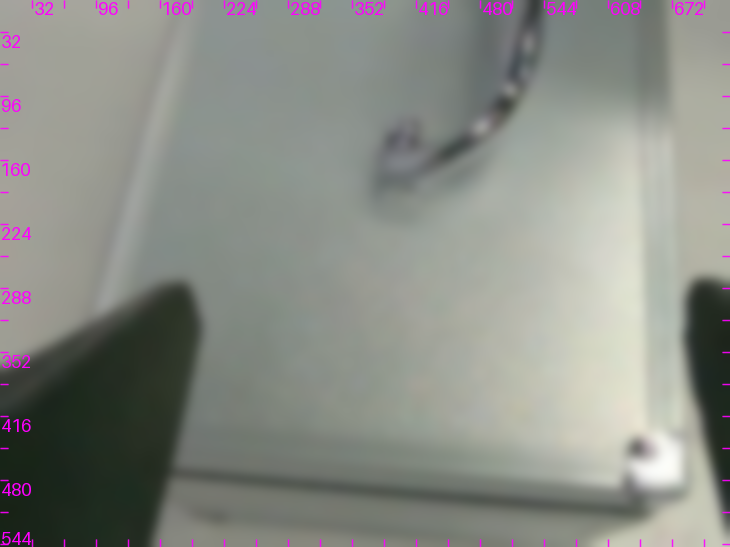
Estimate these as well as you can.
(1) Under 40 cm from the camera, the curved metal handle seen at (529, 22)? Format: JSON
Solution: {"estimate": true}
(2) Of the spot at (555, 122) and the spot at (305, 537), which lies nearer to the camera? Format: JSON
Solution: {"estimate": "spot at (555, 122)"}
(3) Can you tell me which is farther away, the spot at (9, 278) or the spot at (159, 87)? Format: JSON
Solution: {"estimate": "spot at (9, 278)"}
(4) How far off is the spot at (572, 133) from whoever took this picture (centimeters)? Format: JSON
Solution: {"estimate_cm": 24.3}
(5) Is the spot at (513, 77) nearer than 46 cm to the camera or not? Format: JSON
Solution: {"estimate": true}
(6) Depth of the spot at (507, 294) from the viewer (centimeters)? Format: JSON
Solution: {"estimate_cm": 22.7}
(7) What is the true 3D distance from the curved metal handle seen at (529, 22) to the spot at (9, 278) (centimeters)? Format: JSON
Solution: {"estimate_cm": 28.4}
